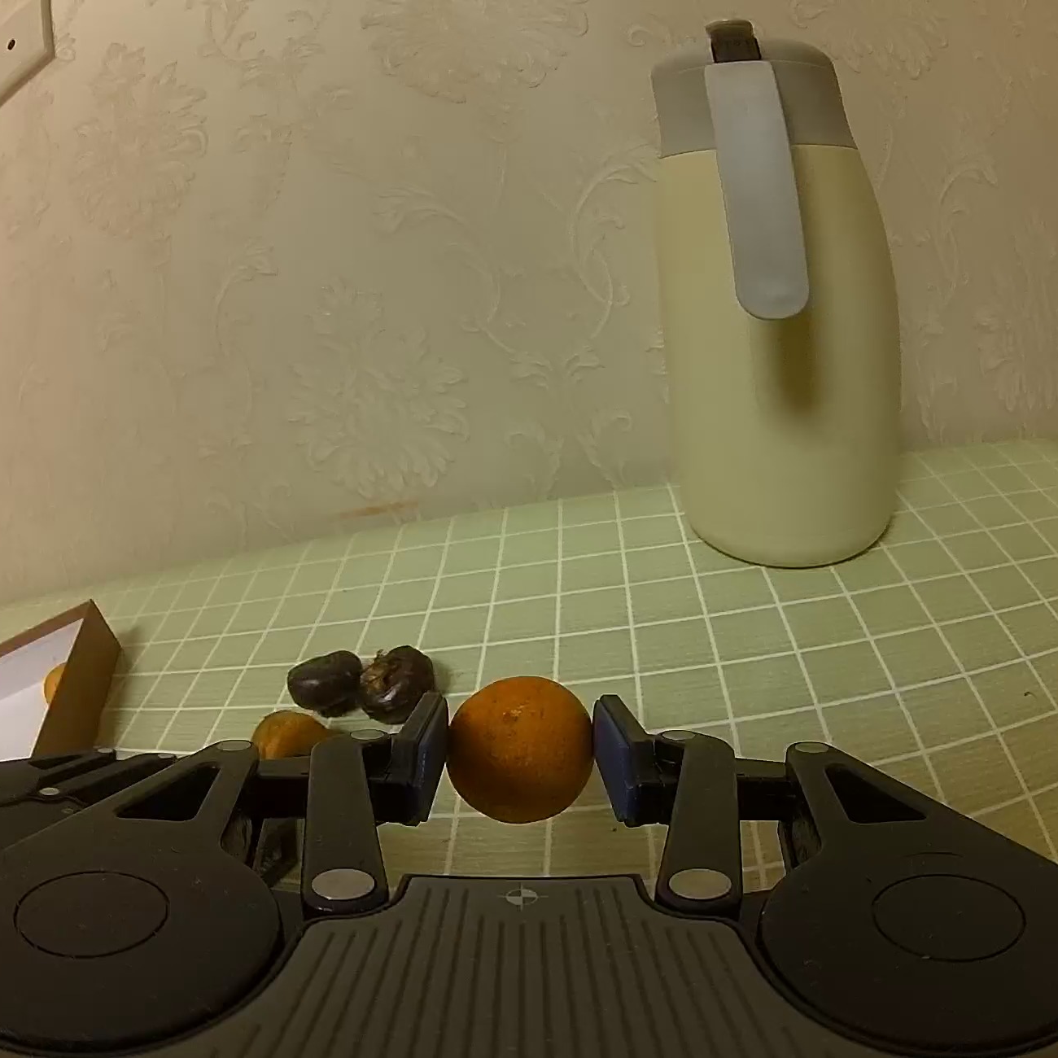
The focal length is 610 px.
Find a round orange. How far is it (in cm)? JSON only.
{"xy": [520, 754], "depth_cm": 12.5}
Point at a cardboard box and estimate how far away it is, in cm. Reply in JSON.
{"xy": [14, 721], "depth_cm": 33.1}
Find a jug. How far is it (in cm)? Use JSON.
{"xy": [777, 288], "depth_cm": 19.1}
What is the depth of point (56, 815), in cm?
13.8
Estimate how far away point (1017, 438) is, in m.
0.381
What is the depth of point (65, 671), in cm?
29.5
